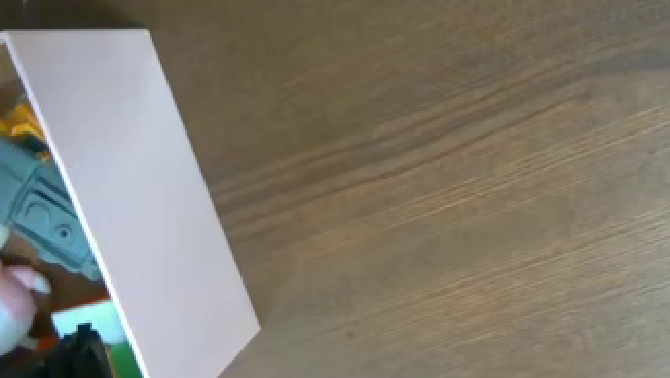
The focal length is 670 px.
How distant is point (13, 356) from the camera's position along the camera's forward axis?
0.45 meters

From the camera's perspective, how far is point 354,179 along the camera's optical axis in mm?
374

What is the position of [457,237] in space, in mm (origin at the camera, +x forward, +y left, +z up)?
(365, -68, -26)

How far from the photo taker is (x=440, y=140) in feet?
1.16

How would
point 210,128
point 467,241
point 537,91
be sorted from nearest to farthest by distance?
point 537,91 < point 467,241 < point 210,128

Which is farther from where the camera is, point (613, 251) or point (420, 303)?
point (420, 303)

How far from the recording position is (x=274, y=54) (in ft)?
1.22

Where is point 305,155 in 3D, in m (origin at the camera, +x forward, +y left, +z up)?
(0.379, 0.015, 0.019)

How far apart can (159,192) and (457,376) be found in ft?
0.63

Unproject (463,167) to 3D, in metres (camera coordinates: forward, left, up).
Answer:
(0.355, -0.070, 0.012)

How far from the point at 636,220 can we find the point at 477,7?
140 mm

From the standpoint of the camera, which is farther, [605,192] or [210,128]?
[210,128]

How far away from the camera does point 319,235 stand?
0.39 meters

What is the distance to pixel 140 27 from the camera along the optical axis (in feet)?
1.27

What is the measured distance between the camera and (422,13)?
0.34 metres

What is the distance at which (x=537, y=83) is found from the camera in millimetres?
333

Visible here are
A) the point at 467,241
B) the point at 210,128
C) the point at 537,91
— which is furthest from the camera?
the point at 210,128

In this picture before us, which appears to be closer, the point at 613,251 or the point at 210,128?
the point at 613,251

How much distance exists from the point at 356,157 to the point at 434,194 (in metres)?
0.05

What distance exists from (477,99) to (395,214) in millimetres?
79

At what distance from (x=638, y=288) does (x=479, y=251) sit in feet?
0.28

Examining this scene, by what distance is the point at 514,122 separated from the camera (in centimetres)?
34.1

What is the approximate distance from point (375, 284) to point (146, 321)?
0.408 feet
